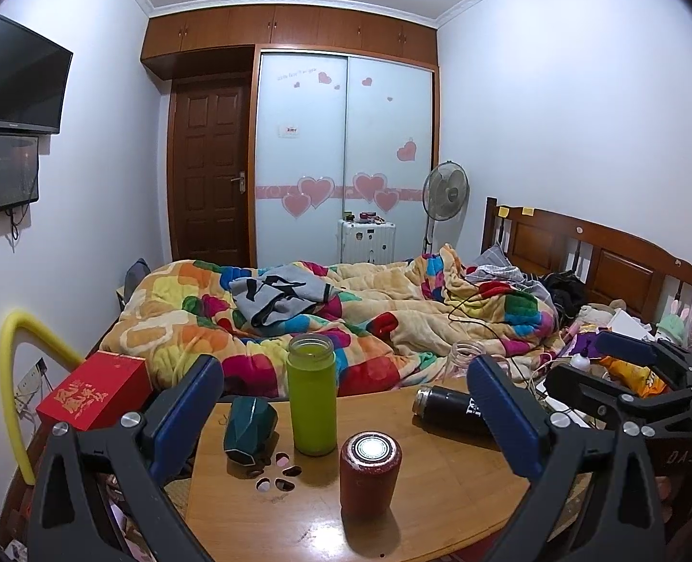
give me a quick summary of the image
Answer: A small wooden table with several drink containers stands in front of a bed with a colorful patchwork blanket, with robot gripper parts at both sides and a wardrobe and door behind.
Length of the straight line joining the tall green bottle at (311,395) and the surface at (349,507) in cm?
Answer: ~14.8 cm
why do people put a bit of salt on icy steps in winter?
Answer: Salt lowers the freezing point of water, so the ice melts and the steps are less slippery.
The red cup at (370,477) from the small wooden table at (442,491), distance in cm?
Answer: ~16.6 cm
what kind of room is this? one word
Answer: Bedroom
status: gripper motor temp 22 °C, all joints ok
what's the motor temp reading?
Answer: The gripper motor temperature is 22 °C.
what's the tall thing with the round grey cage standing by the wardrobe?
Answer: It's a standing electric fan.
How far off is the dark teal faceted cup at (249,428) from the black flask at (456,412) in cm?
Answer: ~30.6 cm
Of the surface at (467,475) and the black flask at (456,412), which has the smaller depth?
Answer: The surface at (467,475)
